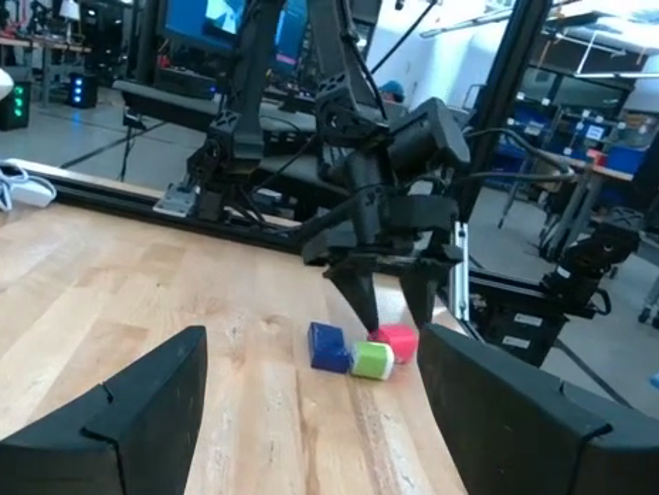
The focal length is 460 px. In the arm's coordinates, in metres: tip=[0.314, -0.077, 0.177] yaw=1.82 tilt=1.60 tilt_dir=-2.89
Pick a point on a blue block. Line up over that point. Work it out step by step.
Blue block: at (329, 355)
Spot straight below the gripper: below the image
Offset right in the image ≈ 0.085 m
Offset up in the image ≈ 0.283 m
Image right, in the arm's axes = (cos(yaw), sin(yaw)) = (cos(1.82), sin(1.82)) = (-0.247, 0.969)
Image up, in the arm's axes = (-sin(yaw), cos(yaw)) = (-0.969, -0.247)
Move = offset right * image right + offset up * image up = 0.085 * (-0.247, 0.969) + 0.283 * (-0.969, -0.247) = (-0.295, 0.012) m
Target = tip + move = (0.314, -0.077) + (-0.295, 0.012) = (0.019, -0.065) m
Length of the move = sqrt((-0.295)^2 + 0.012^2) = 0.295 m
Lined up before moving (within 0.02 m)? 0.295 >= 0.02, so no
